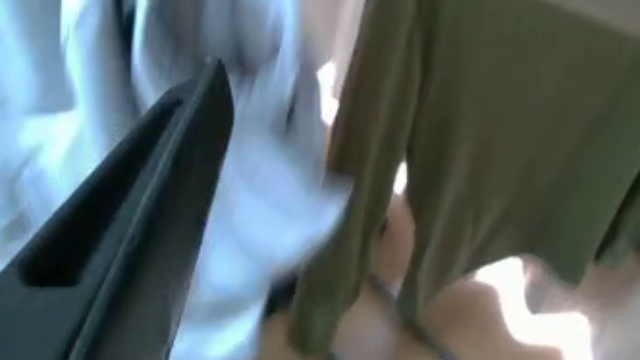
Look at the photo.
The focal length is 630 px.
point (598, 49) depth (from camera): 488 millimetres
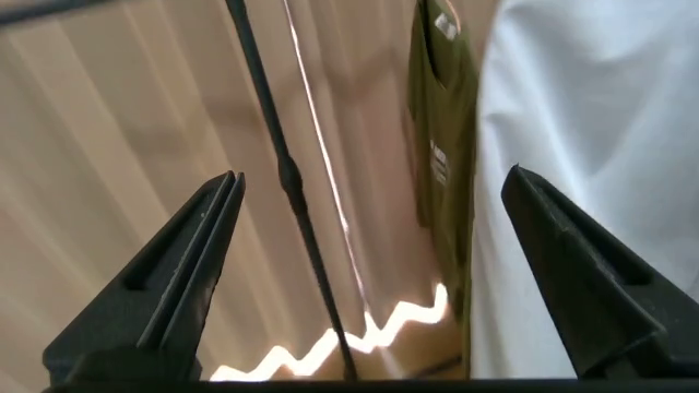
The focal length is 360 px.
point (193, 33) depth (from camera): 660 millimetres
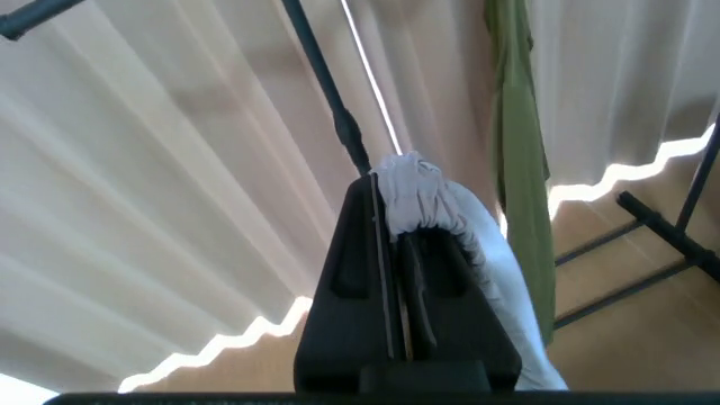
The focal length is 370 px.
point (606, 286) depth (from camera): 1046 millimetres
